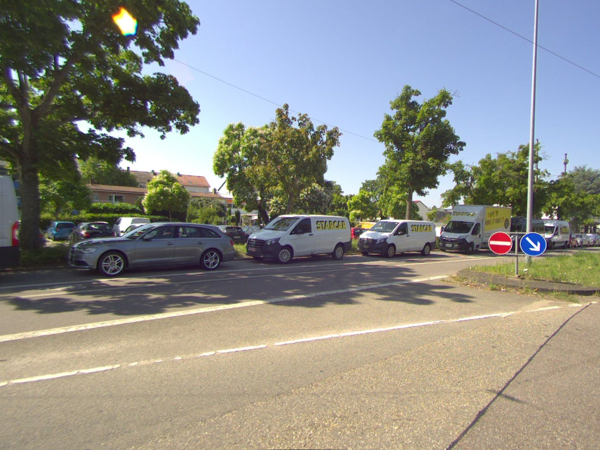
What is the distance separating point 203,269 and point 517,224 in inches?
1180

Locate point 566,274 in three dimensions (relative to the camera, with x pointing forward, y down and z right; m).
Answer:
(10.30, 1.34, 7.54)

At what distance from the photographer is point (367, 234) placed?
18.8m

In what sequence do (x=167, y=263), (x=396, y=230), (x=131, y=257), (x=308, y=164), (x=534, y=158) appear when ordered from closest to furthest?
(x=131, y=257), (x=167, y=263), (x=308, y=164), (x=396, y=230), (x=534, y=158)

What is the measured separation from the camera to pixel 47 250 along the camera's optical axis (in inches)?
465

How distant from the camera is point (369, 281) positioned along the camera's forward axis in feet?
31.3

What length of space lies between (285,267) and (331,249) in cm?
428

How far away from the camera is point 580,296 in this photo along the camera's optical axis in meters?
8.31

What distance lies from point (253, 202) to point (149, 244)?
3224 centimetres

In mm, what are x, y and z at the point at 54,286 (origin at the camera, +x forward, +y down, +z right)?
(8228, 1312, -5406)

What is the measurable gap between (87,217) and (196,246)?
107 ft

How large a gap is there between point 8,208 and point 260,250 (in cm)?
767

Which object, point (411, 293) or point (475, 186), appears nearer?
point (411, 293)

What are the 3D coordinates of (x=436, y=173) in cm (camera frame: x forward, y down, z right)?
(2476, -334, 919)

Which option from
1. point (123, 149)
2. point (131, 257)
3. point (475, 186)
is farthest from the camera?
point (475, 186)

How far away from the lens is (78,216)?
37942 mm

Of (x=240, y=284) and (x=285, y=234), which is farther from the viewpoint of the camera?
(x=285, y=234)

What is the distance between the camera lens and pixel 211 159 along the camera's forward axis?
4382 cm

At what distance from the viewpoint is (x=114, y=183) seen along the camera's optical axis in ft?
241

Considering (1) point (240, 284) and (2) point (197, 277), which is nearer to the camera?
(1) point (240, 284)

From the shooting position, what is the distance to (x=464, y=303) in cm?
727

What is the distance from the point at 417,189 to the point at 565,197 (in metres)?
34.4

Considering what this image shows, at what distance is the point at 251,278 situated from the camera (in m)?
9.69
